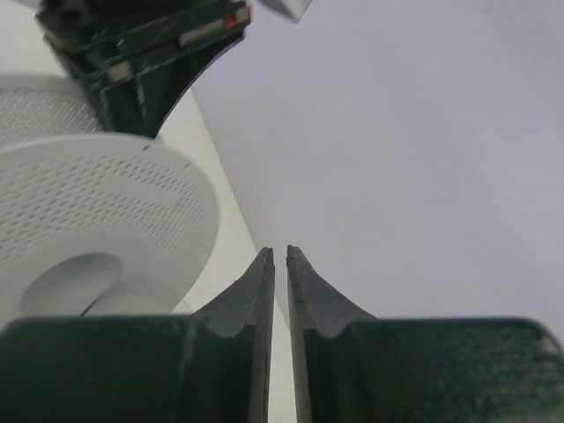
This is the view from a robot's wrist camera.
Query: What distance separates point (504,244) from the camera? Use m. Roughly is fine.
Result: 0.46
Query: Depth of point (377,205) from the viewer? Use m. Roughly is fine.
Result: 0.56
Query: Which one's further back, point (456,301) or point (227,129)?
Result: point (227,129)
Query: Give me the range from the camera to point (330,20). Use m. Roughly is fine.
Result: 0.60
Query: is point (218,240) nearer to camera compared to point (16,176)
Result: no
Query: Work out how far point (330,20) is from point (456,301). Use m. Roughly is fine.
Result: 0.51
